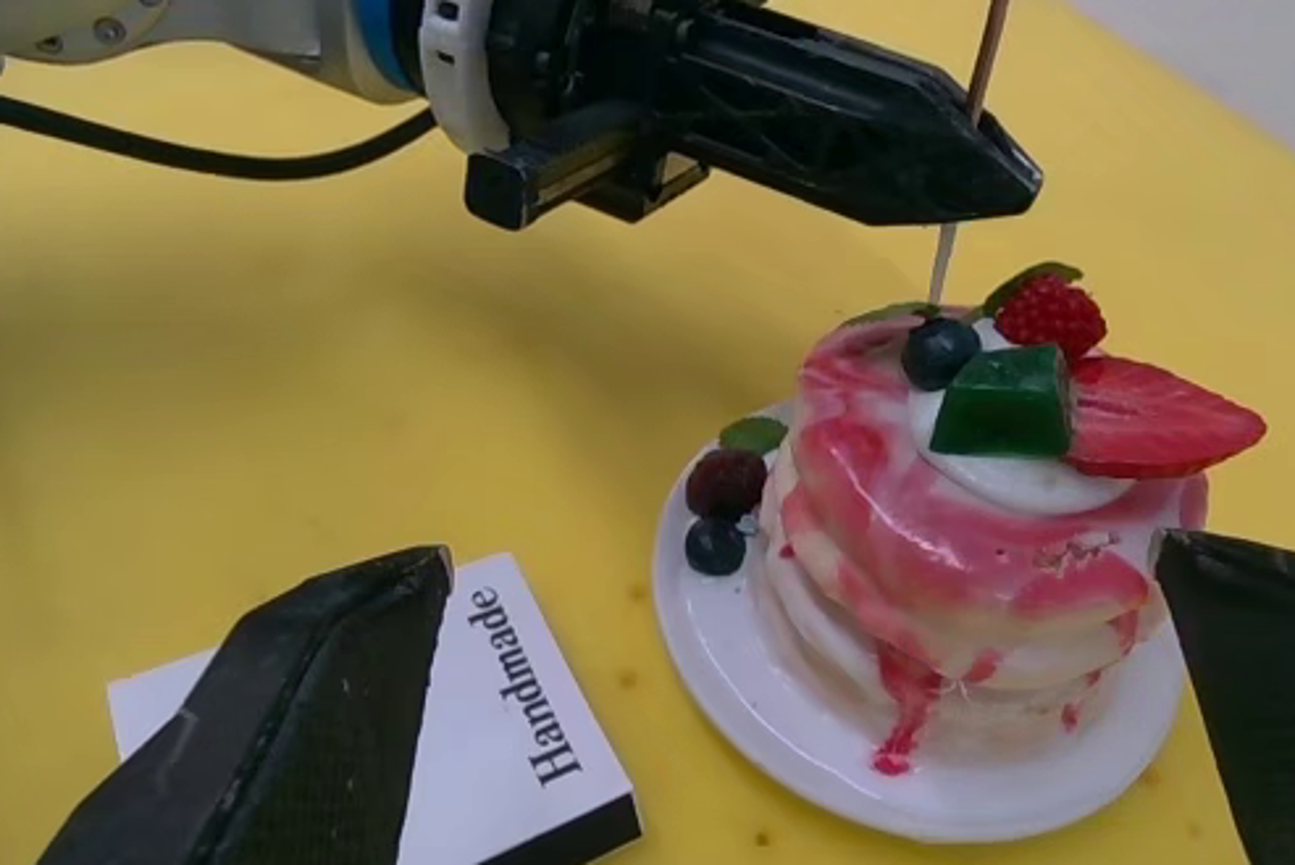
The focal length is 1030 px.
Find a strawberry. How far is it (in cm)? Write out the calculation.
Position in the image: (1143, 419)
Edge pixels: (1069, 409), (1258, 441)
Apparent span = √((1258 - 1069)² + (441 - 409)²) = 192 px
True span ≈ 3.2 cm
Distance = focal length × true span / apparent span = 1030 × 3.2 / 192 = 17.2 cm
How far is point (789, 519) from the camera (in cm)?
20.5
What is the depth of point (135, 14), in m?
0.220
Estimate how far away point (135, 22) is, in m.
0.220
